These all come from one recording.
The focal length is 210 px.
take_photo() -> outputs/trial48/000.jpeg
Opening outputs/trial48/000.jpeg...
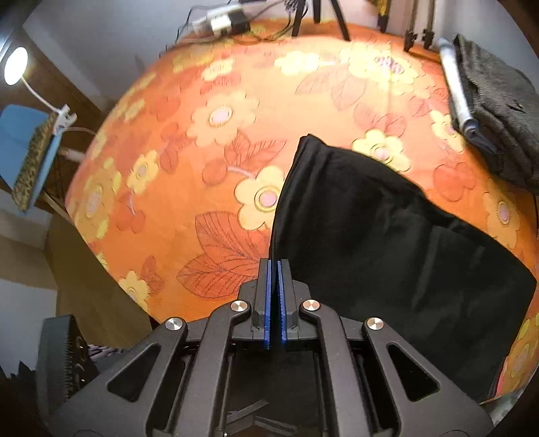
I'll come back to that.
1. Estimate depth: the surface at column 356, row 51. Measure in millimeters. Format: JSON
{"result_mm": 263}
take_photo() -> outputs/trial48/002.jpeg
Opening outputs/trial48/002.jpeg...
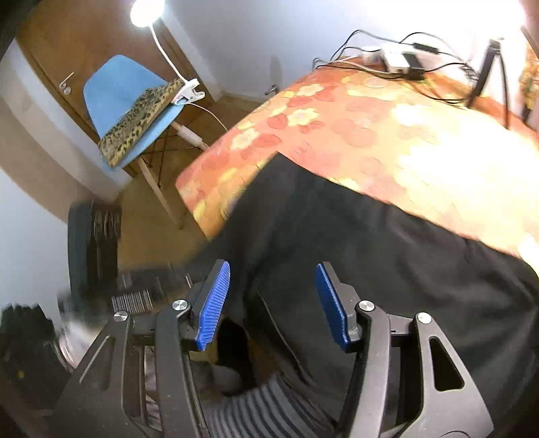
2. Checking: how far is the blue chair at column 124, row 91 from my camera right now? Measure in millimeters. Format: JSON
{"result_mm": 639}
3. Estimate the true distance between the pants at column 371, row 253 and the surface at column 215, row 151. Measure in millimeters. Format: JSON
{"result_mm": 365}
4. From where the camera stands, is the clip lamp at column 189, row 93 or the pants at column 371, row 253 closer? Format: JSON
{"result": "pants"}
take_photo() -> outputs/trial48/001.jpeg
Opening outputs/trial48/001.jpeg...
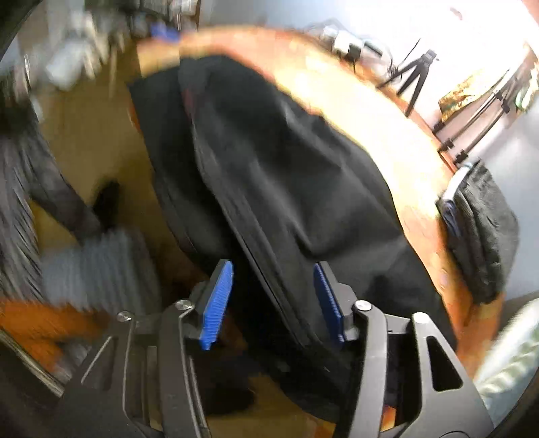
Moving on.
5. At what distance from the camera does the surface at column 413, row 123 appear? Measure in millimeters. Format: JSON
{"result_mm": 416}
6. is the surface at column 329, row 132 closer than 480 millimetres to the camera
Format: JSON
{"result": true}
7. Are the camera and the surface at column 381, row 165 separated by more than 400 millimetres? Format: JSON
{"result": false}
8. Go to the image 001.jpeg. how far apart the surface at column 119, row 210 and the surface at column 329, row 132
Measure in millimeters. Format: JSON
{"result_mm": 635}
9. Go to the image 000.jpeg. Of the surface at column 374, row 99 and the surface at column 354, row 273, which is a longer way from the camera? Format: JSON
{"result": "surface at column 374, row 99"}
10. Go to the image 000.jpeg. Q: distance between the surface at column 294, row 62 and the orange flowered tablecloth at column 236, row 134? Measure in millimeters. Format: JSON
{"result_mm": 174}
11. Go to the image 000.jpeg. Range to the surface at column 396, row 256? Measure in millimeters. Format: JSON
{"result_mm": 158}
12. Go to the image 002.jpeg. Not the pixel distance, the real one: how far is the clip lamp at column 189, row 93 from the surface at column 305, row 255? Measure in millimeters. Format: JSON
{"result_mm": 622}
